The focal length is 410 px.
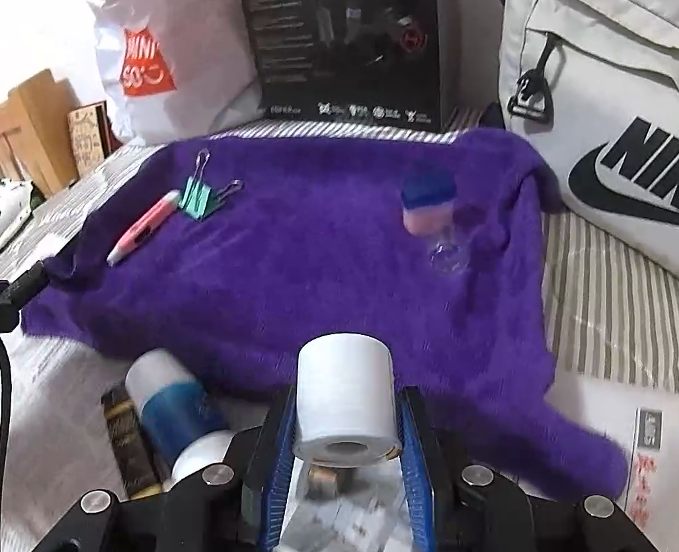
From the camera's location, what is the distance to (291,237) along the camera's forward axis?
0.924 feet

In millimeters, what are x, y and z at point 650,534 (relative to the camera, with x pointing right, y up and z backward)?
(133, -109, -108)

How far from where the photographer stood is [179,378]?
0.580ft

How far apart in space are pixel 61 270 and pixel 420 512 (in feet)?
0.999

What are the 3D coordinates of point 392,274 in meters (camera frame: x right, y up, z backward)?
(0.032, 0.001, -0.242)

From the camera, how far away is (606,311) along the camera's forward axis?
0.205 meters

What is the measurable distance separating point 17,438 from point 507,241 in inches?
13.48

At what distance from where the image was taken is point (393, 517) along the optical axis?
14.7cm

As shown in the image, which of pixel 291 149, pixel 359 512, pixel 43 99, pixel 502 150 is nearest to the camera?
pixel 359 512

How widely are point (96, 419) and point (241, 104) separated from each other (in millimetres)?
381

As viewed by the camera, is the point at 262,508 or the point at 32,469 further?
the point at 32,469

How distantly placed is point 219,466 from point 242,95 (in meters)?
0.454

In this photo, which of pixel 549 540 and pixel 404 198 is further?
pixel 404 198

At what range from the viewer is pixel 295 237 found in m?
0.281

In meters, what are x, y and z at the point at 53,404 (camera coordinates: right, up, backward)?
(-0.187, -0.081, -0.208)

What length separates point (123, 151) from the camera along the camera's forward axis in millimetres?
496

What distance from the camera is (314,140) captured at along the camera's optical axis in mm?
322

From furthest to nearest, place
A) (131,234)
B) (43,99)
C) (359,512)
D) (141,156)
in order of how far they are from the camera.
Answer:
(43,99) → (141,156) → (131,234) → (359,512)

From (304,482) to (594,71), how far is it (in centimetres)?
28.9

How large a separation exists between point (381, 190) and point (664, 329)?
0.224 m

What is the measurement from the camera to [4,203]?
94.0 centimetres

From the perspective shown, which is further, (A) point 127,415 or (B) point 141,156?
(B) point 141,156

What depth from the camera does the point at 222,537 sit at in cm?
6.1
